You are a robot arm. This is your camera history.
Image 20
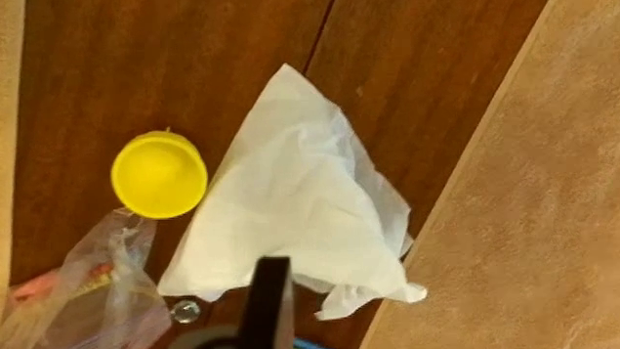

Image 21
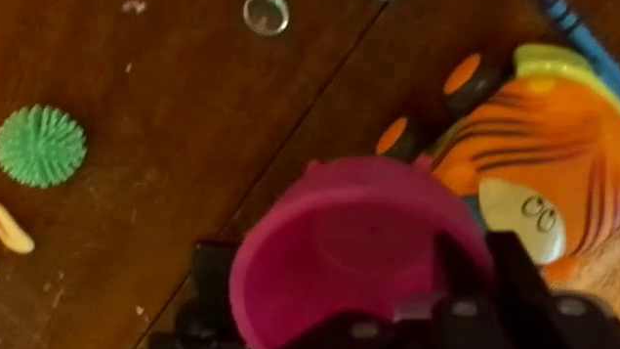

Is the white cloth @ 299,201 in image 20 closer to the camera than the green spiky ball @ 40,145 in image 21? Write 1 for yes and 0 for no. 0
